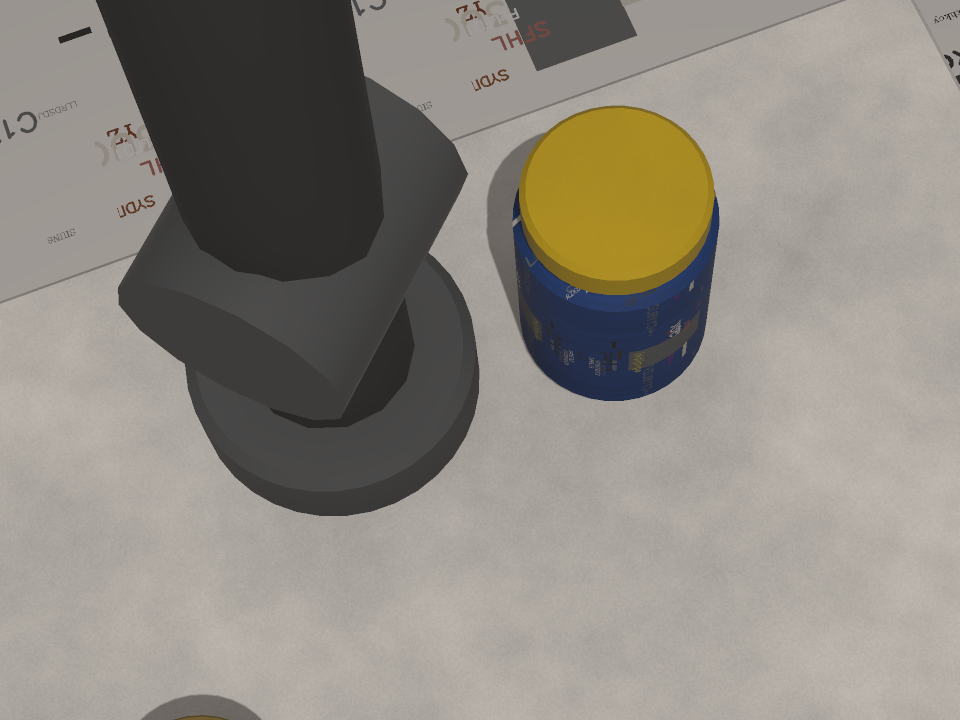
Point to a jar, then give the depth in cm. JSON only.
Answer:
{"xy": [615, 251], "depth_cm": 63.2}

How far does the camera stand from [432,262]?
28.05 inches

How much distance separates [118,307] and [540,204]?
0.613 ft

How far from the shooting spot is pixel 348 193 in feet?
1.808

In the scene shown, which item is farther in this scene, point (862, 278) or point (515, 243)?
point (862, 278)

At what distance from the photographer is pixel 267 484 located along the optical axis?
27.27 inches

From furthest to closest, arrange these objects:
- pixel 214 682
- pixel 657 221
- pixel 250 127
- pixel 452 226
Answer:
1. pixel 452 226
2. pixel 214 682
3. pixel 657 221
4. pixel 250 127

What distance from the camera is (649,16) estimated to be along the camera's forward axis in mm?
1579

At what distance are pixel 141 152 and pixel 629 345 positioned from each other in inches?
37.24

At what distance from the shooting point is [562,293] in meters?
0.648

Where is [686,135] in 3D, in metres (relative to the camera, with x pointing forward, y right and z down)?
(0.646, 0.064, -0.070)

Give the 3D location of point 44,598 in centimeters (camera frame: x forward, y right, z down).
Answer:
(70.9, -14.9, 8.1)

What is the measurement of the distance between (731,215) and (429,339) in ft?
0.417

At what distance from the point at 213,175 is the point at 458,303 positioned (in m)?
0.197

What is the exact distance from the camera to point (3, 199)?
1.547 meters

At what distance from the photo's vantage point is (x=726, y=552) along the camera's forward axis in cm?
70.4

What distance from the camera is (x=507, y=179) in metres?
0.760
